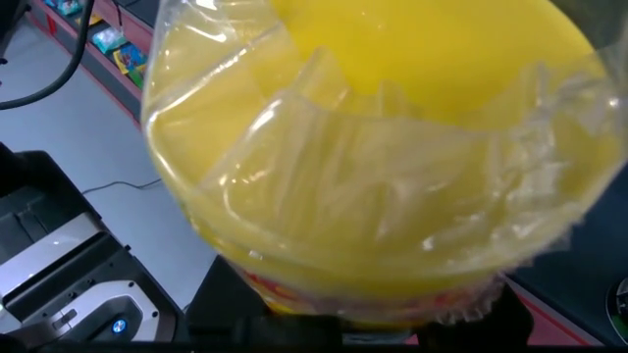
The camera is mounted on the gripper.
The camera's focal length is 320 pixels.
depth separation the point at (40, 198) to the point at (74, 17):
83.2 centimeters.
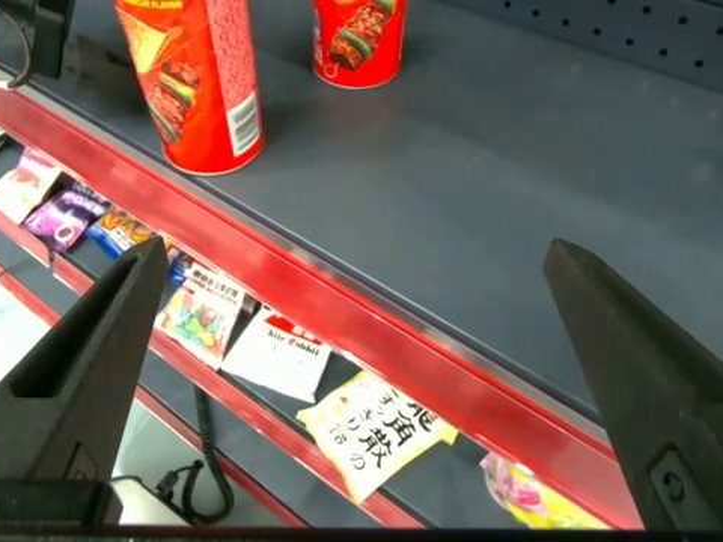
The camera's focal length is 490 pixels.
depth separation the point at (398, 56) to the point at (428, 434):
25.2 centimeters.
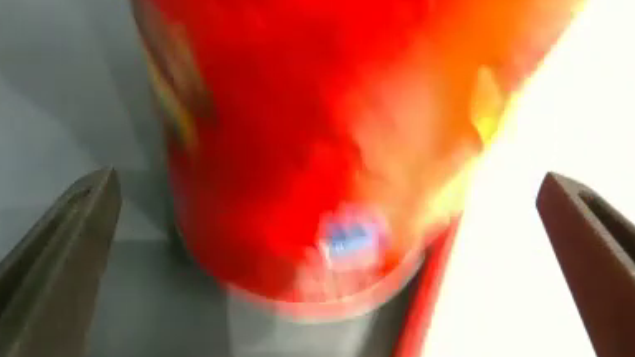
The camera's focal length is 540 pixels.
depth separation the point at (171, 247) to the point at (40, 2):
4.4 centimeters.
